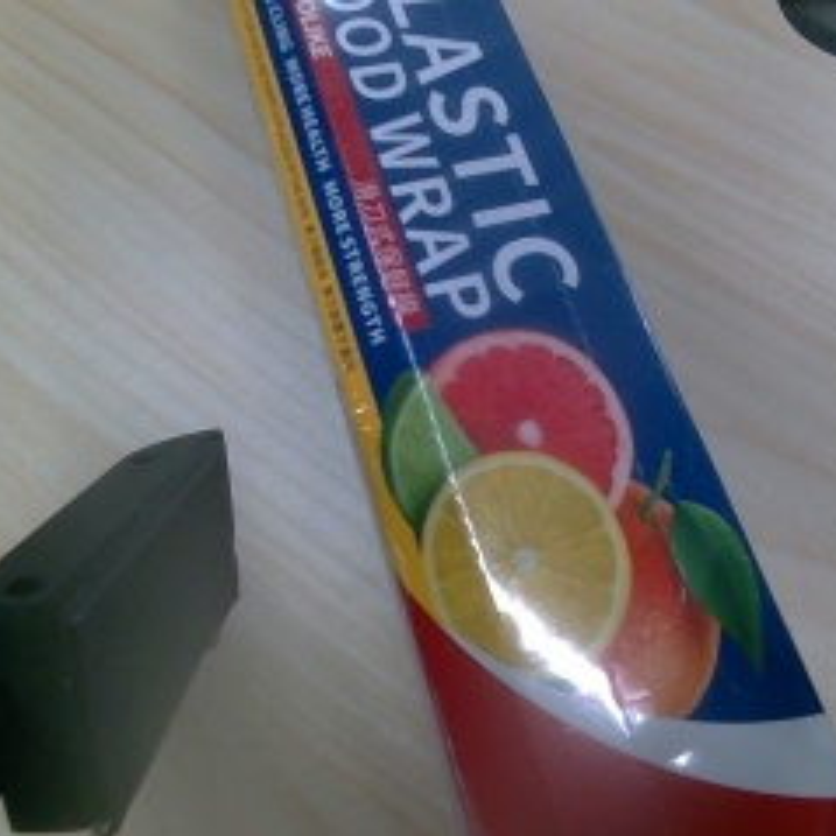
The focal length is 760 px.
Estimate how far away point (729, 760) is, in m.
0.098
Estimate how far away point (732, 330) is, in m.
0.178
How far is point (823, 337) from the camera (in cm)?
17.8
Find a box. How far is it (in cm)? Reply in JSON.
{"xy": [634, 722], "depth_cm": 9.9}
